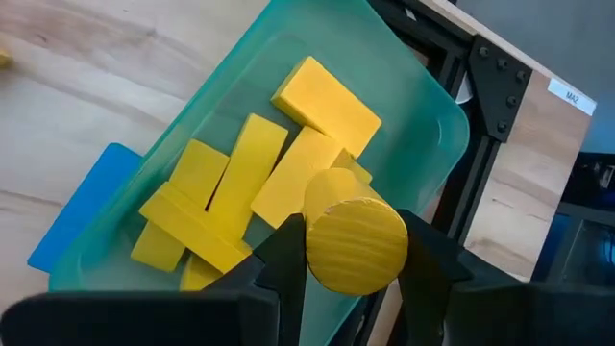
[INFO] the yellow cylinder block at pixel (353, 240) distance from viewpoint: 3.5 in
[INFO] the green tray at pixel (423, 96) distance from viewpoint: 7.2 in
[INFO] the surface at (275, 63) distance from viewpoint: 7.8 in
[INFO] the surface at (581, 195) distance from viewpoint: 55.9 in
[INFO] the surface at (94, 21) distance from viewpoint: 6.5 in
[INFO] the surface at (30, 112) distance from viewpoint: 6.4 in
